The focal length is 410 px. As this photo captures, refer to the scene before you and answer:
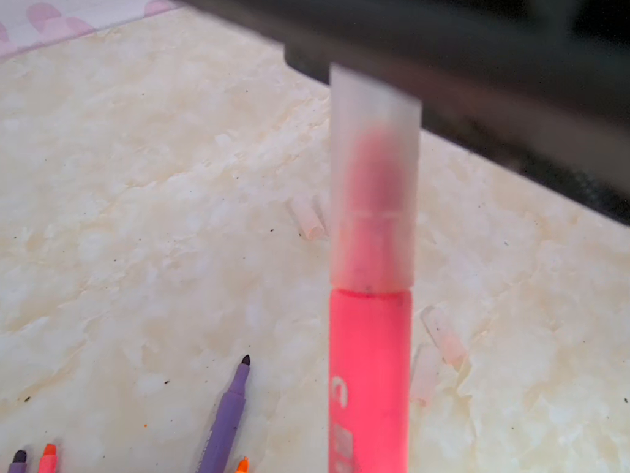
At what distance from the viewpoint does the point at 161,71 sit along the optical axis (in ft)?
1.53

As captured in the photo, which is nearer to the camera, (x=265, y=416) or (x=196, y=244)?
(x=265, y=416)

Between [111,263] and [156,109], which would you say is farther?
[156,109]

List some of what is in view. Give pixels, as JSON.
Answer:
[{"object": "pink-red pen", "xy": [369, 394]}, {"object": "clear pen cap", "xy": [374, 185]}]

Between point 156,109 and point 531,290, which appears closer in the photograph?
point 531,290

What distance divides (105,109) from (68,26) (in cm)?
15.8

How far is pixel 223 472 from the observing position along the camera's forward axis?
242 millimetres

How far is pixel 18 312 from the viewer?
12.20 inches

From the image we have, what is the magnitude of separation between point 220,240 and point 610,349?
1.005ft

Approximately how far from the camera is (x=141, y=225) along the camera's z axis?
351 mm

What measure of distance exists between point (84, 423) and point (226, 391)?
0.280 feet

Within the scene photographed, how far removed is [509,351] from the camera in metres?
0.28

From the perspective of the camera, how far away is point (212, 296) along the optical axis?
311mm

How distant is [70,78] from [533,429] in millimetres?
509

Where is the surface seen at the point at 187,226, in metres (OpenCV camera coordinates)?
(-0.100, -0.005, 0.349)

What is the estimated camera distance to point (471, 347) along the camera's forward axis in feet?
0.91

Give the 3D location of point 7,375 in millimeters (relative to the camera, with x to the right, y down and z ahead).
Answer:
(-195, 85, 283)

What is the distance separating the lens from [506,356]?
273 mm
